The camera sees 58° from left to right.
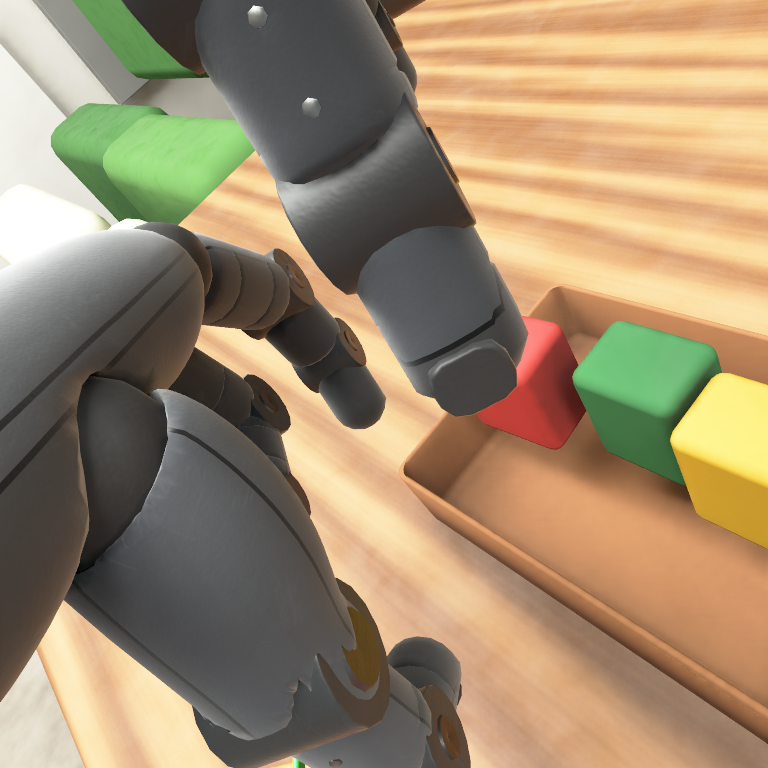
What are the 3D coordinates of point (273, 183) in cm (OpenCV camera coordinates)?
(-12.1, -22.0, 76.3)

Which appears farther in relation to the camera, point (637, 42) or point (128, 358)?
point (637, 42)

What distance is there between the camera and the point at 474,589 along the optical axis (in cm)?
34.3

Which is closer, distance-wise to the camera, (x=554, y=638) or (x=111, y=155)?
(x=554, y=638)

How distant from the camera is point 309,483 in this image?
44.5cm

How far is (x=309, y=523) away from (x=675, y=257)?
376 millimetres

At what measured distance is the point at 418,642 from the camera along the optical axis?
14.7cm

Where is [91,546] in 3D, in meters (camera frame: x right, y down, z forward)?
(-0.034, 0.019, 0.081)

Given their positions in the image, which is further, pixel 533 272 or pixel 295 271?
pixel 533 272

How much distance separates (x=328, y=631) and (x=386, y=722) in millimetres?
24

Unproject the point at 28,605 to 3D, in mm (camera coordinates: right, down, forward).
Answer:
(-34, 21, 66)

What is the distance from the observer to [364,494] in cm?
41.6

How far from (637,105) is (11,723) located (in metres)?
1.764

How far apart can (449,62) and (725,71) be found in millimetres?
317

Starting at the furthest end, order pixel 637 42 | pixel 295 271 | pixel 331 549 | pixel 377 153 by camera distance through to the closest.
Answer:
pixel 637 42, pixel 331 549, pixel 295 271, pixel 377 153

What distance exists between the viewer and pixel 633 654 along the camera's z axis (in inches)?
11.39

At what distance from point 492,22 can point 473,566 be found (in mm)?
628

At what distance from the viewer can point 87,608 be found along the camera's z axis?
0.085m

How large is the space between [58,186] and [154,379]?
3015mm

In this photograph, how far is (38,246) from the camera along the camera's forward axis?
1554 mm

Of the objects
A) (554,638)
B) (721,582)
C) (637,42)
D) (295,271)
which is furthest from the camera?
(637,42)

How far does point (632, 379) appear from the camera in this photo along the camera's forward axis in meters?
0.251

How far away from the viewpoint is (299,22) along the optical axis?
0.240 ft
